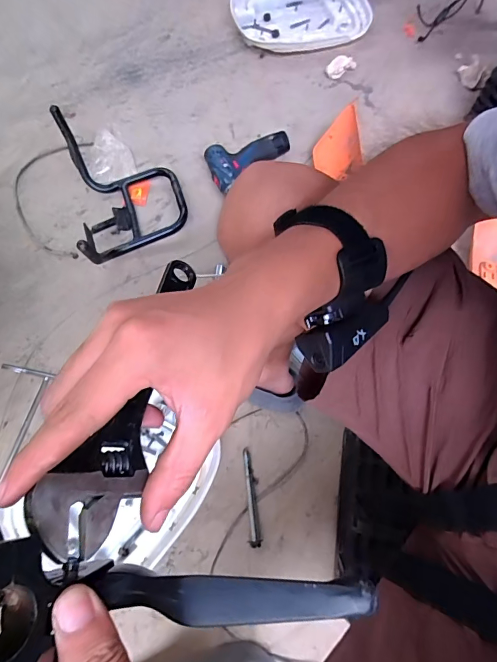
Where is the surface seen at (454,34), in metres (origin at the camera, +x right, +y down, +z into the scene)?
(0.540, -0.777, 1.090)

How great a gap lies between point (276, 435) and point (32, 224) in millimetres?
660

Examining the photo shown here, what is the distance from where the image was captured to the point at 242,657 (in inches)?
21.31

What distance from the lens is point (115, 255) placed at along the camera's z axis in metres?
0.782

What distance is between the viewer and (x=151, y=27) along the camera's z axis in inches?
41.03

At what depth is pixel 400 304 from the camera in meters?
0.332

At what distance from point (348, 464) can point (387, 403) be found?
285 millimetres

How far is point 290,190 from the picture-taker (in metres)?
0.308

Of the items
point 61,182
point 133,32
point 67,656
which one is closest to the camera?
point 67,656

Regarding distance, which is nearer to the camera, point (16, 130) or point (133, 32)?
point (16, 130)

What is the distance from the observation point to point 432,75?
3.372 ft

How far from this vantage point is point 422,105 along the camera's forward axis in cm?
99.6

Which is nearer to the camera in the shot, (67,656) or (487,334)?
(67,656)

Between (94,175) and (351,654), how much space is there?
91.9cm

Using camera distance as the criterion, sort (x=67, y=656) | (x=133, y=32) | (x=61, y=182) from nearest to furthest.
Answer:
(x=67, y=656) < (x=61, y=182) < (x=133, y=32)

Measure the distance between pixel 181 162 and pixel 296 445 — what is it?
66.0cm

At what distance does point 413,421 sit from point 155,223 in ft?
2.160

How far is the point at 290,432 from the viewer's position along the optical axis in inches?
27.10

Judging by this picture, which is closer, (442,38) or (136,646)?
(136,646)

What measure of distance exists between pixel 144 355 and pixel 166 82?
1.052 metres

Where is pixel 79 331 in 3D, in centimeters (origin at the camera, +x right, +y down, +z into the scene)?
(-32.4, 0.2, 74.2)

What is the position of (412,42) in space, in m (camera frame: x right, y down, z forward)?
(0.416, -0.737, 1.055)

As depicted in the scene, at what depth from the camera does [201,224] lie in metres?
0.838
